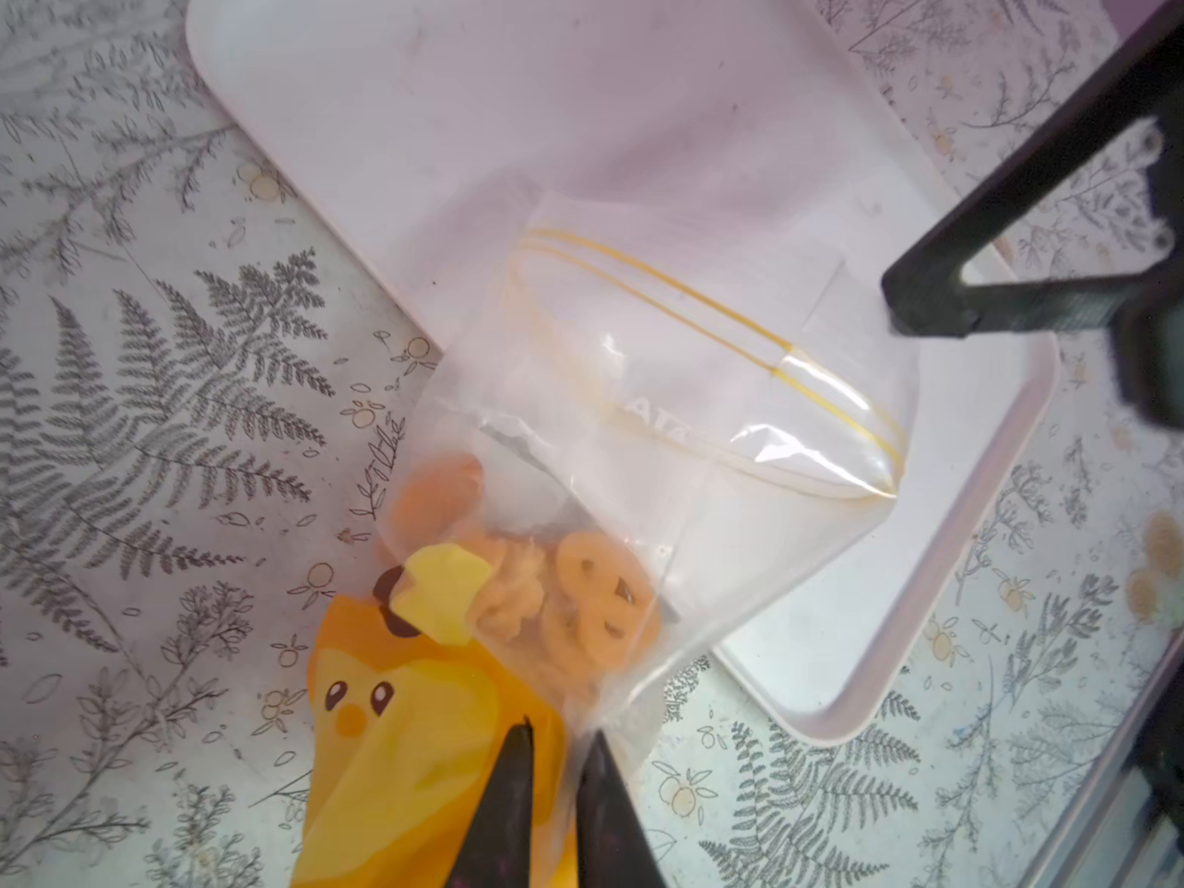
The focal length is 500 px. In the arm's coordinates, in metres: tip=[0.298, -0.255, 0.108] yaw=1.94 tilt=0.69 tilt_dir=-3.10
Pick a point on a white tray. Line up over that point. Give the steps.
White tray: pixel (411, 106)
Spot straight below the gripper: (559, 742)
Offset right in the picture ≈ -0.039 m
Offset up in the picture ≈ 0.204 m
Picture right, in the arm's axes = (cos(yaw), sin(yaw)) = (cos(1.94), sin(1.94)) = (-0.361, 0.933)
Picture up, in the arm's axes = (-sin(yaw), cos(yaw)) = (-0.933, -0.361)
Move = offset right × picture right + offset up × picture up = -0.039 × (-0.361, 0.933) + 0.204 × (-0.933, -0.361) = (-0.176, -0.110) m
Goal = tip + move = (0.298, -0.255) + (-0.176, -0.110) = (0.122, -0.365) m
Distance to move = √((-0.176)² + (-0.110)²) = 0.208 m
Lined up to begin with (within 0.02 m)? 0.208 ≥ 0.02, so no
